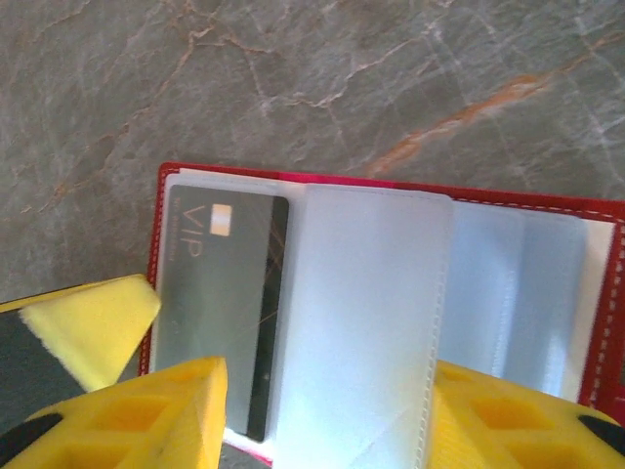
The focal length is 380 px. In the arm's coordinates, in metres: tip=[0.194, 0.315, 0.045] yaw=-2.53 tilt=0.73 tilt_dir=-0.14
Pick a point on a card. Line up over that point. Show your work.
Card: pixel (210, 283)
Going straight down, the gripper lands at: (328, 369)
Offset right in the image ~ -0.056 m
Offset up in the image ~ 0.017 m
Image right, in the arm's axes = (cos(yaw), sin(yaw)) = (cos(-2.53), sin(-2.53)) = (-0.819, -0.574)
Image up, in the arm's axes = (-sin(yaw), cos(yaw)) = (0.574, -0.819)
Move = offset right * image right + offset up * image up = -0.056 * (-0.819, -0.574) + 0.017 * (0.574, -0.819) = (0.056, 0.018) m
Target = tip + move = (0.194, 0.315) + (0.056, 0.018) = (0.250, 0.333) m
Distance to move = sqrt(0.056**2 + 0.018**2) = 0.059 m
Lined up before the move (within 0.02 m)? 0.059 >= 0.02, so no
